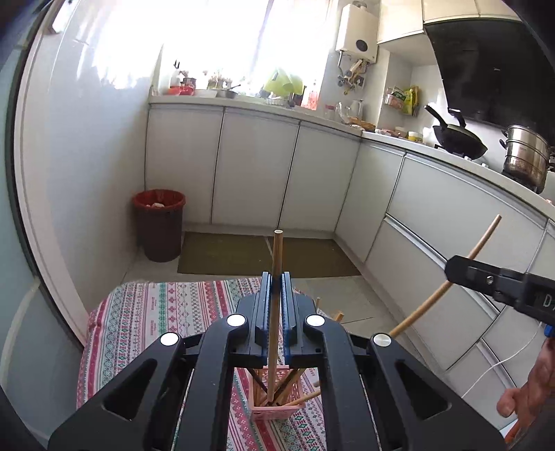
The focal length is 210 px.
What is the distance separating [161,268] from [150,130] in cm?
69.0

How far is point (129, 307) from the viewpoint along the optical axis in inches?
15.33

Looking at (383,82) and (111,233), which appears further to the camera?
(383,82)

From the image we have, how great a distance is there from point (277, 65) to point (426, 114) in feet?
3.65

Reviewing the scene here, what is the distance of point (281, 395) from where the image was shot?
0.25m

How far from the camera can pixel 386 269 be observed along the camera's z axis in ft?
3.04

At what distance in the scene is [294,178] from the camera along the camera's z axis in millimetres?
1174

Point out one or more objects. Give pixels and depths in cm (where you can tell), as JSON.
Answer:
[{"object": "pink holder", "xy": [274, 411]}, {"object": "red-lined bin", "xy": [159, 222], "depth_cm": 83.4}, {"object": "striped patterned cloth", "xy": [156, 312], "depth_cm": 40.5}, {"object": "wooden chopstick", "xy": [276, 253]}]

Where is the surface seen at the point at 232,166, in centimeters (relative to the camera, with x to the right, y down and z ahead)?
(-23.1, -31.6, 106.3)

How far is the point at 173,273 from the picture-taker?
88.4cm

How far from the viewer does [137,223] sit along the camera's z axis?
2.940 ft

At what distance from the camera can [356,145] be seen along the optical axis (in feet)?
3.77

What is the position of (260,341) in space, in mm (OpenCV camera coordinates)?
(-7, 44, 73)

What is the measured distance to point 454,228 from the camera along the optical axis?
576 mm

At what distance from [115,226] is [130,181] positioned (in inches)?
9.10

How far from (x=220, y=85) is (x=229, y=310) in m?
1.52

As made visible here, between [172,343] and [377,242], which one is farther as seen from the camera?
[377,242]

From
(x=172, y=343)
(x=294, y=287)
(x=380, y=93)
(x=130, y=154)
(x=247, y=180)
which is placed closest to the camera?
(x=172, y=343)
